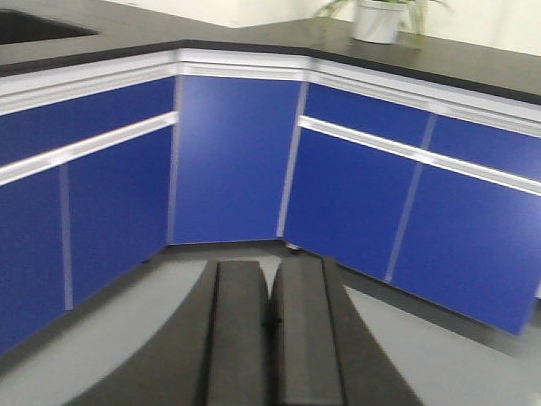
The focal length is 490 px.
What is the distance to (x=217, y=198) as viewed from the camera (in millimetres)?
1644

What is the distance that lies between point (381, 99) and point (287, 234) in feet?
1.949

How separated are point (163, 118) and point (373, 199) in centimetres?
67.8

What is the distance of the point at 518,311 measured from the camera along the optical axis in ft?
4.651

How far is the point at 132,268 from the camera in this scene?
1.545 meters

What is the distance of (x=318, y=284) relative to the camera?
0.340 ft

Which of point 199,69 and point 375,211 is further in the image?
point 375,211

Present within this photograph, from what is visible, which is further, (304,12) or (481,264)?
(304,12)

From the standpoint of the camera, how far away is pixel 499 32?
5.825 ft

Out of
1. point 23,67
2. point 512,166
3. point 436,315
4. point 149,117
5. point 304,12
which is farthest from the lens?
point 304,12

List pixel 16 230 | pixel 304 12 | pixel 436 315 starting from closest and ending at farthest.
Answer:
1. pixel 16 230
2. pixel 436 315
3. pixel 304 12

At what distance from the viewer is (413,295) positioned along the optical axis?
1711 mm

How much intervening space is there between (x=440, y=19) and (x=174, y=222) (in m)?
1.250

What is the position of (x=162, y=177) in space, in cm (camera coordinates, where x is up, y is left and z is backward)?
(7.9, 33.4, -152.1)

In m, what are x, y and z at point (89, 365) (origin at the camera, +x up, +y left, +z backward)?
(-0.403, 0.450, -1.269)

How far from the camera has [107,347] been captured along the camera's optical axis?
1.327m

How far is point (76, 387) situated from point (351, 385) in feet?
4.207

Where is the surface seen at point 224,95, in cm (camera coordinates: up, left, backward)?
(32.4, 13.9, -146.6)

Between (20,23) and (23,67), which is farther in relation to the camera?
(20,23)

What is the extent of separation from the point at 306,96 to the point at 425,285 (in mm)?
685

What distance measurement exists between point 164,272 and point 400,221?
77.6 centimetres

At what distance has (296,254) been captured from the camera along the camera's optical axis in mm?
1803

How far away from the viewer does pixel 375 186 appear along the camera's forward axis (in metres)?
1.504
